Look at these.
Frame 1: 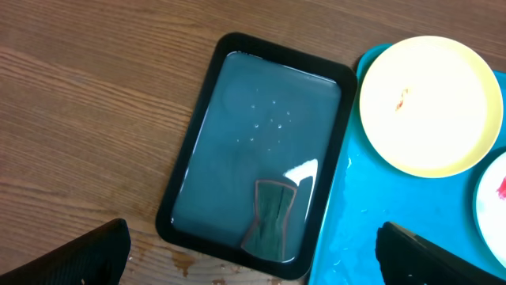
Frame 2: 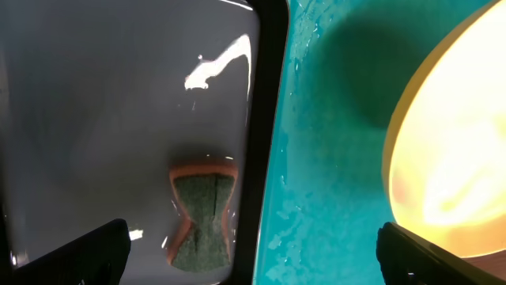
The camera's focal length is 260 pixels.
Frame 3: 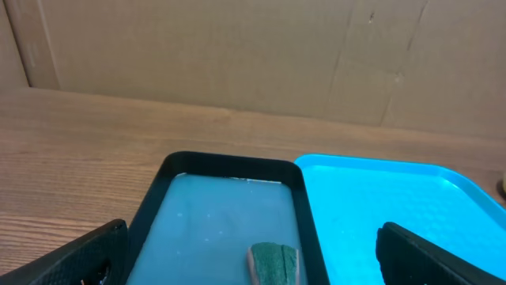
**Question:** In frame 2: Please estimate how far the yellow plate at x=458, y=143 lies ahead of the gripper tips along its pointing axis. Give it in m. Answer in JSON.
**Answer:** {"value_m": 0.082}

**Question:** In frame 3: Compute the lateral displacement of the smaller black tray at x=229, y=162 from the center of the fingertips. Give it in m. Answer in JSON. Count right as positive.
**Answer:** {"right_m": -0.035}

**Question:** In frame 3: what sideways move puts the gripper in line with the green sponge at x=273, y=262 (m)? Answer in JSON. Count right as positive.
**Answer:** {"right_m": 0.020}

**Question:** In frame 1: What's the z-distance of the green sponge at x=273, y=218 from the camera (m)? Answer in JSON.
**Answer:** {"value_m": 0.331}

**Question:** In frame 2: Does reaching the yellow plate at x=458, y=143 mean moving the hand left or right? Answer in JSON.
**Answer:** {"value": "right"}

